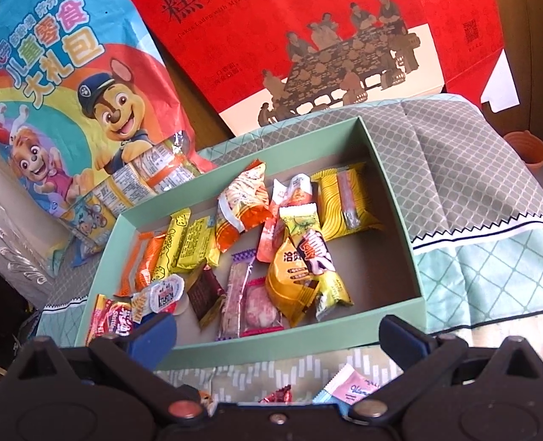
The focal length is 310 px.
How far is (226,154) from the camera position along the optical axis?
52.2cm

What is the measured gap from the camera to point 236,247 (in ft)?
1.216

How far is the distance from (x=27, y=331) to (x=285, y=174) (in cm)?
113.9

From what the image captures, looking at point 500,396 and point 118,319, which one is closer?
point 500,396

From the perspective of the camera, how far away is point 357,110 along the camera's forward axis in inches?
16.81

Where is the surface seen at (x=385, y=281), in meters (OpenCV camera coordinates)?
(0.100, 0.053, 0.261)

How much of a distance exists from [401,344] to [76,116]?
521 millimetres

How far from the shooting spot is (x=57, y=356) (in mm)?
65

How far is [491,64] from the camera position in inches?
16.90

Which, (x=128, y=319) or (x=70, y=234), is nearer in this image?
(x=128, y=319)

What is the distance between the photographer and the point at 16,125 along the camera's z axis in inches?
15.39

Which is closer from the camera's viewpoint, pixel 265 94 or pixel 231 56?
pixel 231 56

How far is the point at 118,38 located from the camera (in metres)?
0.357

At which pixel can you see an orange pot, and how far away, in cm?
[528, 150], 73.8 cm

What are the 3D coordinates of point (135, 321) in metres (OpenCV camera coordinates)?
(-0.164, 0.119, 0.340)

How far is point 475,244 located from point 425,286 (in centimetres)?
6.3

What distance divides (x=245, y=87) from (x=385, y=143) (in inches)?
8.67

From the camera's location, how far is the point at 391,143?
1.228 feet
